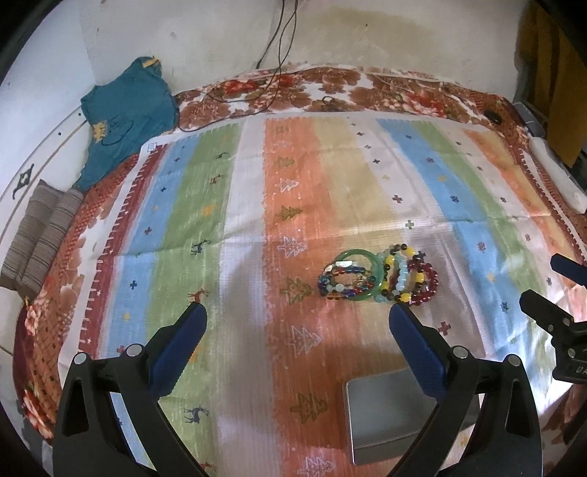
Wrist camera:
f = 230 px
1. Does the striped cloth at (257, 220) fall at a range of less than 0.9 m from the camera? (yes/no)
Yes
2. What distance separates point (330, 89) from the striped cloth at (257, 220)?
0.596 m
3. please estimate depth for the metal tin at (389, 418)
0.144 m
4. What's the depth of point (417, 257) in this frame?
0.289 m
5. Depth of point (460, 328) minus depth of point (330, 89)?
-0.410 m
